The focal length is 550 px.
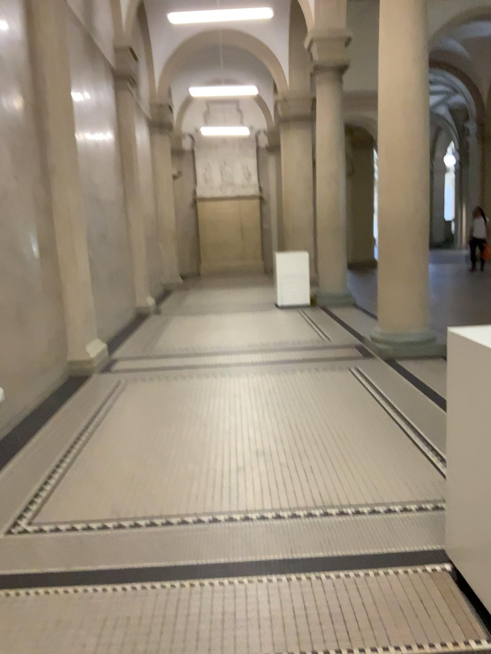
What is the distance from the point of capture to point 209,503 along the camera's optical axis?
290cm

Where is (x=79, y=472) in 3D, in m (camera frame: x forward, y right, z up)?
(3.35, -1.02, -0.90)

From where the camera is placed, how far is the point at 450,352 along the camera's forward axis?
6.92ft

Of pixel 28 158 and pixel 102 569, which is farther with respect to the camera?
pixel 28 158

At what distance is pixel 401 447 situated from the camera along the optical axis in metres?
3.48

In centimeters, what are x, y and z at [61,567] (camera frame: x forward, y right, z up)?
(242, -81, -107)

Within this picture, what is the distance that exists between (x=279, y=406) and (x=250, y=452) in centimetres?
93

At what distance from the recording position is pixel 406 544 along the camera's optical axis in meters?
2.45

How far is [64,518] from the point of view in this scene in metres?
2.83

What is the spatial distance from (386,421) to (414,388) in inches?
32.4

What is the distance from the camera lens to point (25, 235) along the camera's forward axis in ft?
15.5

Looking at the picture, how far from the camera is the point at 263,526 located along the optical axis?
2.66 m

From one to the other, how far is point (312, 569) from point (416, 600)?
43cm

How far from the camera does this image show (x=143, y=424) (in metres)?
4.14

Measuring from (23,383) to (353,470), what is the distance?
283cm

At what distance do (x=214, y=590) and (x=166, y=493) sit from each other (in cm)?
90

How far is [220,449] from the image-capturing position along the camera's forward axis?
11.8 feet

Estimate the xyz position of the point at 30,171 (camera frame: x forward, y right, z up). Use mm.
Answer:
(4941, -1936, 1382)

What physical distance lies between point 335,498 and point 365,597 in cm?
79
